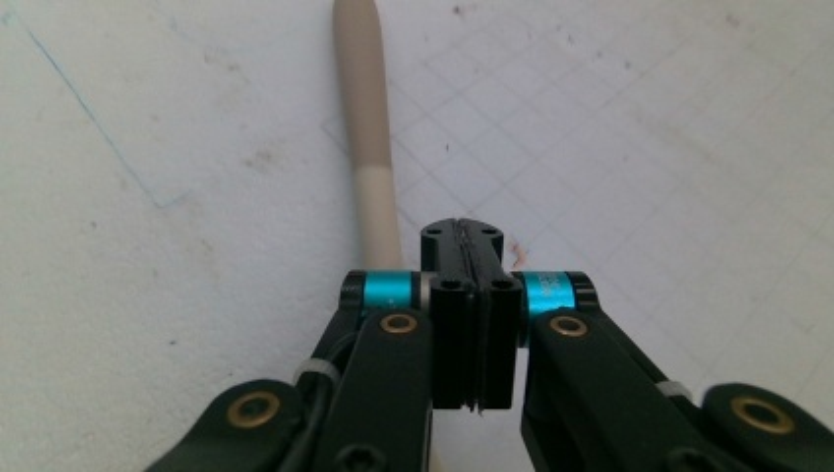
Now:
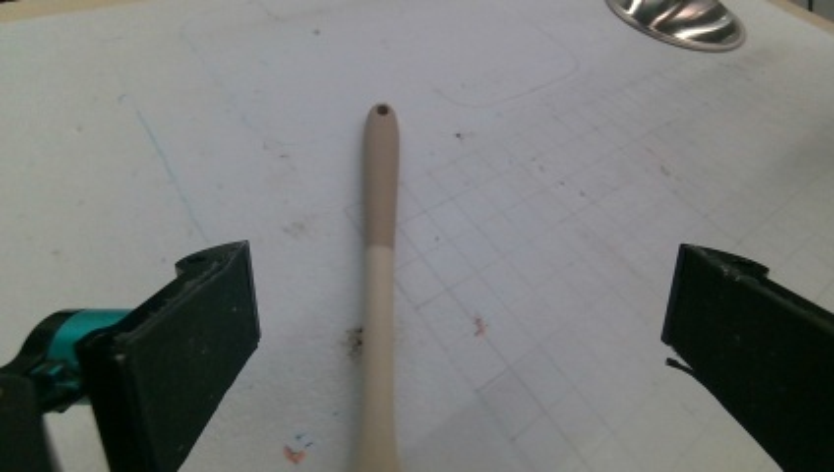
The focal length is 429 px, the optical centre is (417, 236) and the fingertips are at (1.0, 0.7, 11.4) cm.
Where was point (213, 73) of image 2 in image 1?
out of view
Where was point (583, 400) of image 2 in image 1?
[664, 331]
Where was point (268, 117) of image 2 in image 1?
[205, 19]
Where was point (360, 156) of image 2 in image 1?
[332, 54]
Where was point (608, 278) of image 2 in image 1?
[677, 169]
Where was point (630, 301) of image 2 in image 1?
[709, 196]
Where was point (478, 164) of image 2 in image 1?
[488, 44]
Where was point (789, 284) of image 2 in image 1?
out of view
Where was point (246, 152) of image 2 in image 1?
[183, 69]
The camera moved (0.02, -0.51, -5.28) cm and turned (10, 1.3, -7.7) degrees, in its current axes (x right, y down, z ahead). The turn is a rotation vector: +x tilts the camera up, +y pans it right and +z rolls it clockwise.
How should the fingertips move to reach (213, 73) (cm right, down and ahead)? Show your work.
Same point in image 1: out of view, so can't triangulate
Depth ≈ 29.4 cm
Right of the camera = (x - centre x) × depth / focal length = (213 - 417) × 29.4 / 429 = -14.0 cm
Down from the camera = (y - centre y) × depth / focal length = (73 - 236) × 29.4 / 429 = -11.2 cm
Offset = (right, down, depth) - fingertips = (-14.0, -11.2, 29.4) - (1.0, 0.7, 11.4) = (-15.0, -11.9, 18.0) cm
Between the fingers? no
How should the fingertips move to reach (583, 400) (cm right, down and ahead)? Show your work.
Same point in image 1: (664, 331)
Lens distortion: small
Without the rotation = (664, 331) rotated by (-10, -1.3, 7.7) degrees = (646, 446)
Disparity in x = 646 - 583 = 63 px
Pixels from centre = 646 - 417 = 229 px
Depth = (focal length × move right - pixels from centre × move ahead) / disparity = (429 × 0.02 - 229 × (-5.28)) / 63 = (8.58 - (-1209.12)) / 63 = 1217.7 / 63 = 19.3 cm
Right of the camera = (x - centre x) × depth / focal length = (583 - 417) × 19.3 / 429 = 7.5 cm
Down from the camera = (y - centre y) × depth / focal length = (400 - 236) × 19.3 / 429 = 7.4 cm
Offset = (right, down, depth) - fingertips = (7.5, 7.4, 19.3) - (1.0, 0.7, 11.4) = (6.5, 6.7, 7.9) cm
Between the fingers? no
